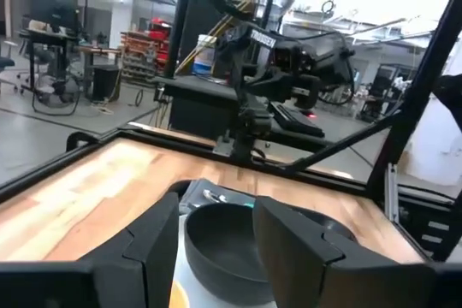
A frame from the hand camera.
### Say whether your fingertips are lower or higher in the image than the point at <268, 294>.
In the image, the fingertips appear higher than the point at <268, 294>.

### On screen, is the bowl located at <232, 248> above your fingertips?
No.

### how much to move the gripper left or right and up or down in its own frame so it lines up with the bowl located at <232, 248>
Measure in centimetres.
Aligning the claw with the bowl located at <232, 248> in the gripper's own frame takes 4.8 centimetres right and 20.9 centimetres down.

